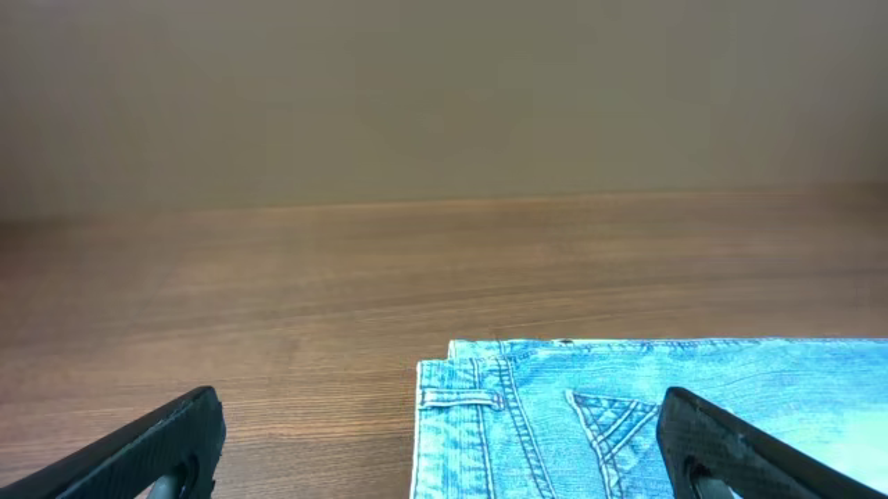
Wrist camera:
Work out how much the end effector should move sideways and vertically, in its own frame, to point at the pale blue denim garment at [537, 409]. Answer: Right 5.7 cm, down 13.5 cm.
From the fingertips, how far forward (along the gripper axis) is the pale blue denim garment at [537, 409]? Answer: 13.3 cm.
